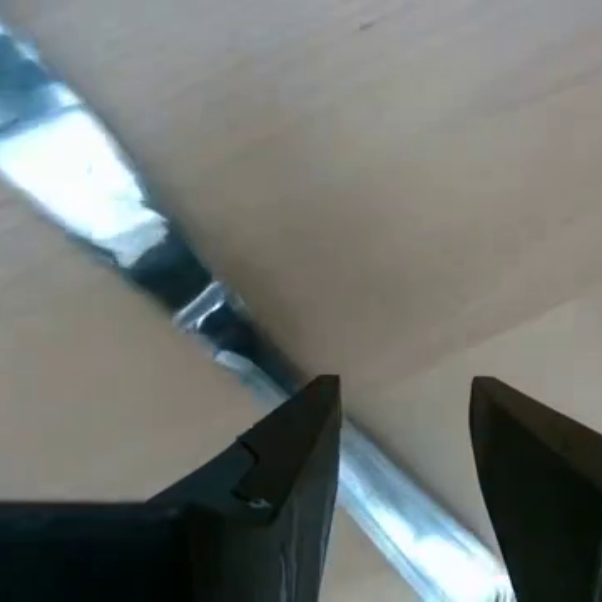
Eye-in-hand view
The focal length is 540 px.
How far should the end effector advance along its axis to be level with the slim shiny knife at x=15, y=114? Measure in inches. 0.3
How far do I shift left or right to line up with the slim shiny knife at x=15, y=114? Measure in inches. 2.7 to the left
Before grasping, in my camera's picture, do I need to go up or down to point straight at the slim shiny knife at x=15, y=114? up
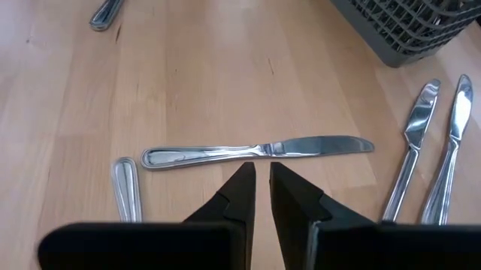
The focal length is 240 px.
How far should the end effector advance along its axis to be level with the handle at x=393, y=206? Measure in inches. 3.1
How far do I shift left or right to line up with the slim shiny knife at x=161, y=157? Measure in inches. 3.0 to the left
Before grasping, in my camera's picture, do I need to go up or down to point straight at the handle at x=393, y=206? down
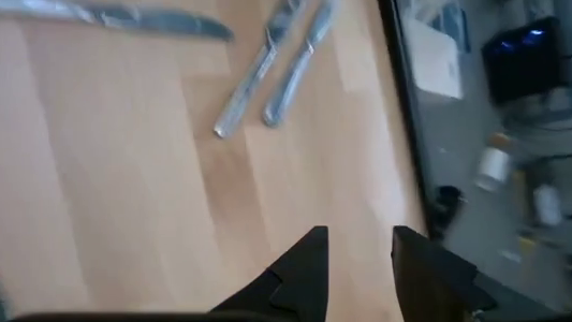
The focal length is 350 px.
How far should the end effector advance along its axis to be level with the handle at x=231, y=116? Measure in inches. 8.5
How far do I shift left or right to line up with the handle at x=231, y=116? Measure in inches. 3.8 to the left
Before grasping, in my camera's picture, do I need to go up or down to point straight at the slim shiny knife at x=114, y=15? up
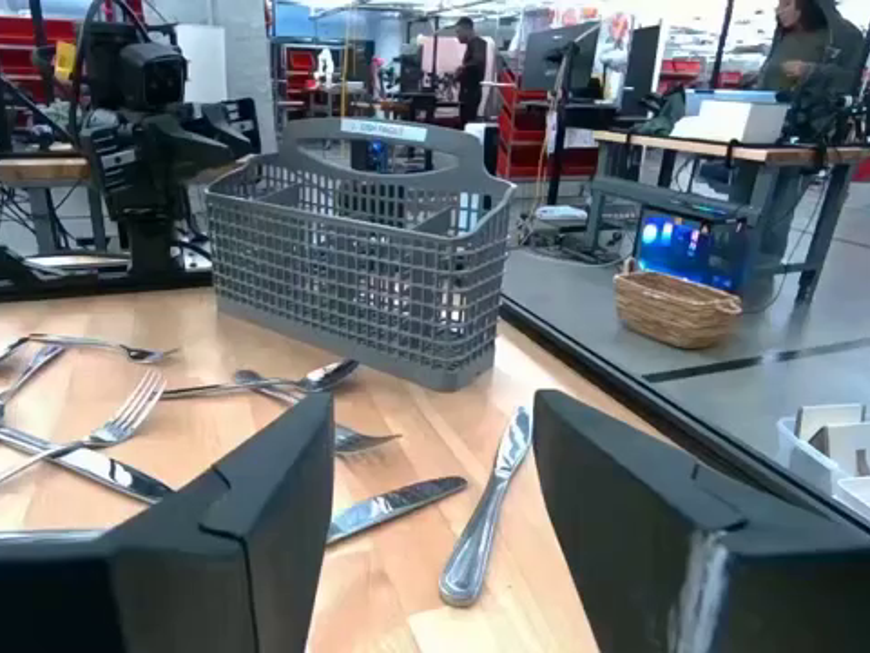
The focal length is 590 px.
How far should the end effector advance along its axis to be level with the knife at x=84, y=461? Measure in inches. 8.4
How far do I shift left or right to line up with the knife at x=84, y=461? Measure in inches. 7.5 to the left
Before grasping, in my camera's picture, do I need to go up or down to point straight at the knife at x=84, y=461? down
